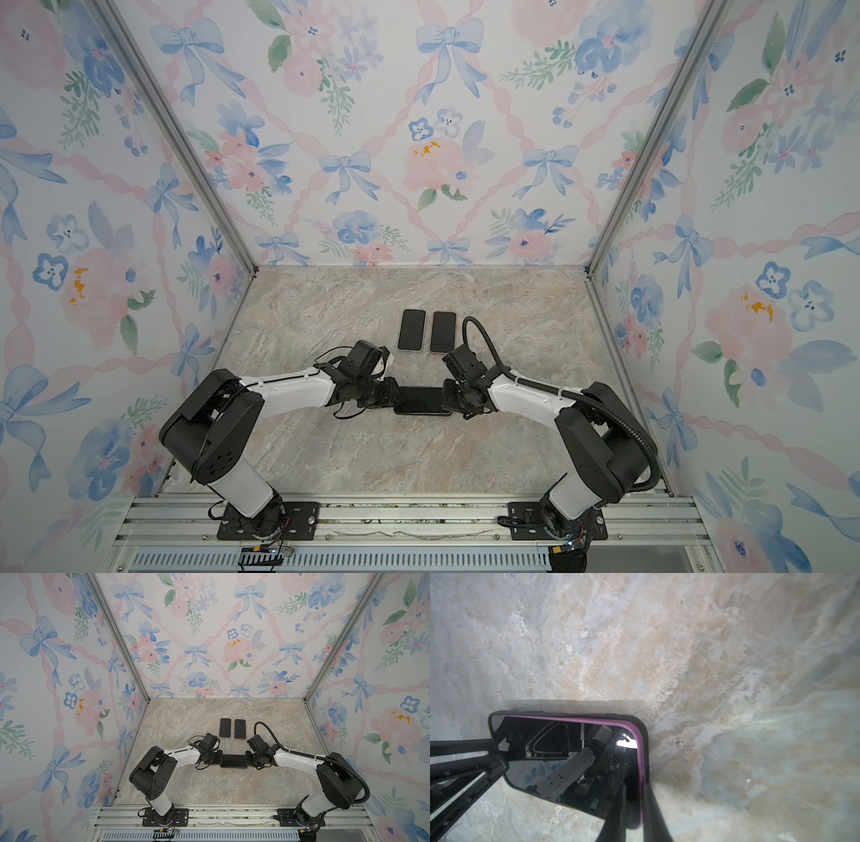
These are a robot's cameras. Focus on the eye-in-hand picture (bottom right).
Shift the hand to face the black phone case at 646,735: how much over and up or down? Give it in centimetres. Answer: Right: 0.9 centimeters / up: 2.8 centimeters
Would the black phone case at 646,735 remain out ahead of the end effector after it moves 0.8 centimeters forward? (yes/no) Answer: Yes
